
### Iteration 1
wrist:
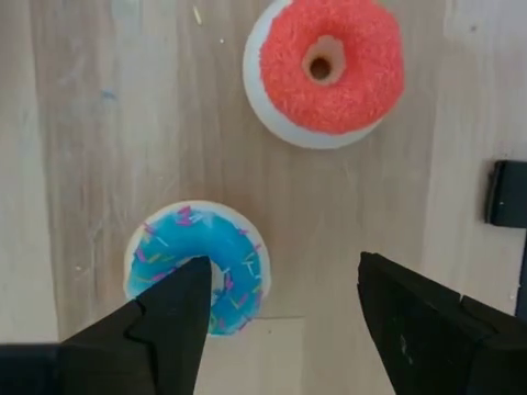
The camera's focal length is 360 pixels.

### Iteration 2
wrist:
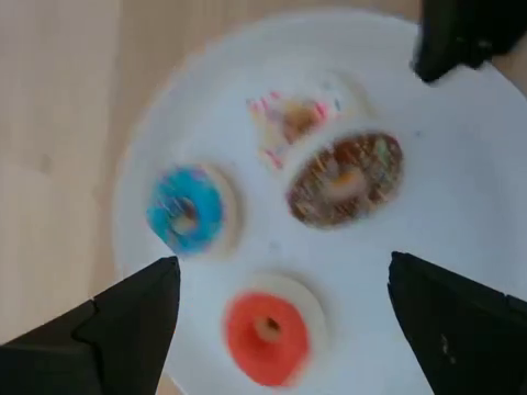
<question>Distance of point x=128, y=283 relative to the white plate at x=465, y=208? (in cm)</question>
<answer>12.6</answer>
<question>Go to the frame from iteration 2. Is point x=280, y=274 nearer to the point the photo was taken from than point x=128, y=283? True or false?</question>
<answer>false</answer>
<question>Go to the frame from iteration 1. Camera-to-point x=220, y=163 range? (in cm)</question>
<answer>12.8</answer>
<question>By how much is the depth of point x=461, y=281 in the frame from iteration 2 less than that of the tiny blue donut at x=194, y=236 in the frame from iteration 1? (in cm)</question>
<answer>2.8</answer>
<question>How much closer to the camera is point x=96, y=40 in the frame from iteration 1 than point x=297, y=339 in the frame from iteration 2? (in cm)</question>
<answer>3.8</answer>
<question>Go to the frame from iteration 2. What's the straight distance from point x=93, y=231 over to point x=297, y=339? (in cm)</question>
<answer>14.6</answer>
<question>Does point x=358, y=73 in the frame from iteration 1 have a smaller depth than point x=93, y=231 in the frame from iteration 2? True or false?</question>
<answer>true</answer>
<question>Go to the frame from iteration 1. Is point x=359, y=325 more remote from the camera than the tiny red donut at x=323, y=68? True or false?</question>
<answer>true</answer>
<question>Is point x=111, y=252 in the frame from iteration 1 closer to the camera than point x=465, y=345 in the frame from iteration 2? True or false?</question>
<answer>false</answer>
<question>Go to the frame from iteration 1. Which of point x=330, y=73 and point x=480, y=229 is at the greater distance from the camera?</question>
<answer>point x=480, y=229</answer>
